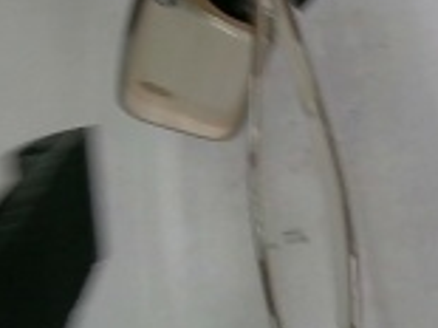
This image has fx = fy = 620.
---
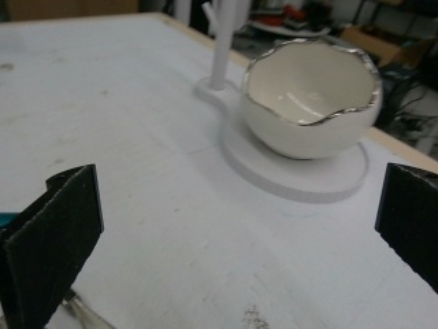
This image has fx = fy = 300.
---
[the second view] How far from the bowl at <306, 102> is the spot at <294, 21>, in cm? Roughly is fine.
277 cm
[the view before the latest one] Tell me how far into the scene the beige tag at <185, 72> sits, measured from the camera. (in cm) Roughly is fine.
13 cm
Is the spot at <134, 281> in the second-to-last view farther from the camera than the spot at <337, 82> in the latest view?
No
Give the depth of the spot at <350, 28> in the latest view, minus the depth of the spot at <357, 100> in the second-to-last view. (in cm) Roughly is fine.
216 cm
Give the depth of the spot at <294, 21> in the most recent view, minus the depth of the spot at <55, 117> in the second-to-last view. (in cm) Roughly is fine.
250 cm
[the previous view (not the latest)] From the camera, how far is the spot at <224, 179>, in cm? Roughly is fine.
24 cm
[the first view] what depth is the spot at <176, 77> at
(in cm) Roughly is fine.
14 cm
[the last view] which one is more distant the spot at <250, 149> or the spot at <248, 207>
The spot at <250, 149>
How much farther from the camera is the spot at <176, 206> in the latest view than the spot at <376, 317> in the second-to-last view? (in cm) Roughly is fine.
5 cm
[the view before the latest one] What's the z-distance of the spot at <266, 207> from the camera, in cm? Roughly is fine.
23 cm
